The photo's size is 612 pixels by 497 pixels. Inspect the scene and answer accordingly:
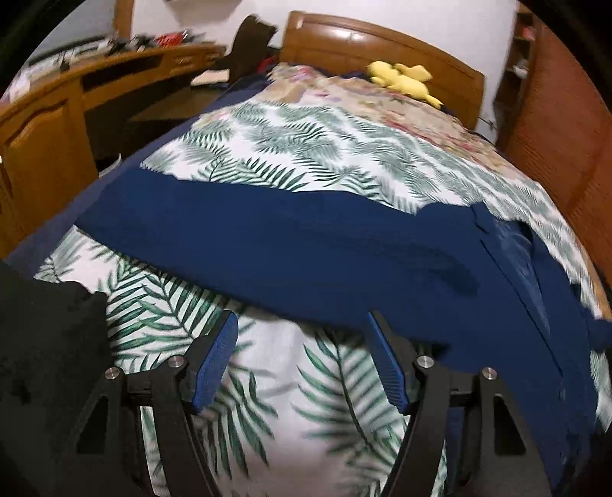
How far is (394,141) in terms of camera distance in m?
0.466

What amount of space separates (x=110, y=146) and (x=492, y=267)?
1257mm

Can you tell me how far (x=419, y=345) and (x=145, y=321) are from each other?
0.669 feet

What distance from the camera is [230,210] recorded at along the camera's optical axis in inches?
8.40

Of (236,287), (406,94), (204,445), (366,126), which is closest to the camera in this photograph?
(204,445)

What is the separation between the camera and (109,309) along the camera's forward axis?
13.6 cm

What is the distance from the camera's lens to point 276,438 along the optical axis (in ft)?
0.346

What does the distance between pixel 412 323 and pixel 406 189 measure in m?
0.230

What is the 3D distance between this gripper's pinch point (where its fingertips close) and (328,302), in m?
0.042

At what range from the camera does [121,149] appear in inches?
30.06

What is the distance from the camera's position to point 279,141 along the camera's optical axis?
1.188 ft

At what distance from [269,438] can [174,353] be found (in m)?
0.079

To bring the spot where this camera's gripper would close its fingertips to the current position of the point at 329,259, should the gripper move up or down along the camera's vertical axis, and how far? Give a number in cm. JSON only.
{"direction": "up", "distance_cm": 3.3}

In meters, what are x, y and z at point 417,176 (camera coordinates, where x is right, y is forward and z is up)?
(0.207, 0.363, 0.144)

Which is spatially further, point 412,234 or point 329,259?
point 412,234

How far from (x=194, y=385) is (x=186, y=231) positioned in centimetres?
15.7

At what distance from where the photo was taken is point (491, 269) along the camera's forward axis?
8.82 inches

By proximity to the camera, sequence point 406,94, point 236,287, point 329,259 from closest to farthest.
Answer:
point 236,287 < point 329,259 < point 406,94

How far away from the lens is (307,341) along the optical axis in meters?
0.150

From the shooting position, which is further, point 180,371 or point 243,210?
point 243,210

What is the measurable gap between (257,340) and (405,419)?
0.378 feet

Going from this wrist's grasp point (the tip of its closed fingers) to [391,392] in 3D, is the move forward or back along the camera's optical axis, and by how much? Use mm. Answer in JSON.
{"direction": "back", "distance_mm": 58}

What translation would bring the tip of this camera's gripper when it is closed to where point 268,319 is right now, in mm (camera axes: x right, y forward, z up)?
(-21, 26, -7)

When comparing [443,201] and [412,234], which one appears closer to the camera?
[412,234]

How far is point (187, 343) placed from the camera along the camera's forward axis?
0.135 metres

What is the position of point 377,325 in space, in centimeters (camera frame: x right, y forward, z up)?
(3.6, 10.2, -3.1)

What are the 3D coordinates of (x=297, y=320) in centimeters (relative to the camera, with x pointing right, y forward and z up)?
(-0.2, 15.9, -4.3)
